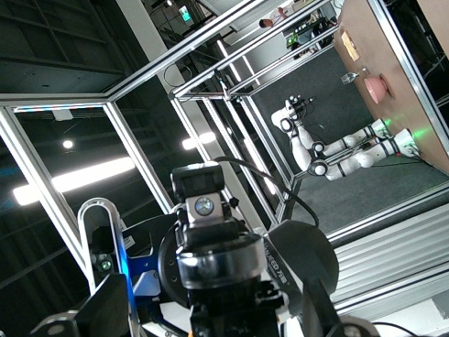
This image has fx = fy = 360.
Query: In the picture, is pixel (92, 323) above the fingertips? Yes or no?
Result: No.
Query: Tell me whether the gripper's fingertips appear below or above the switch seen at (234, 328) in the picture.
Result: Above.
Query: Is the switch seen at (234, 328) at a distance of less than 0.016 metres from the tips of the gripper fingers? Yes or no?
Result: No.
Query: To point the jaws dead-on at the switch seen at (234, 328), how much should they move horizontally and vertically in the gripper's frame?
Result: Right: 0.008 metres; down: 0.025 metres.
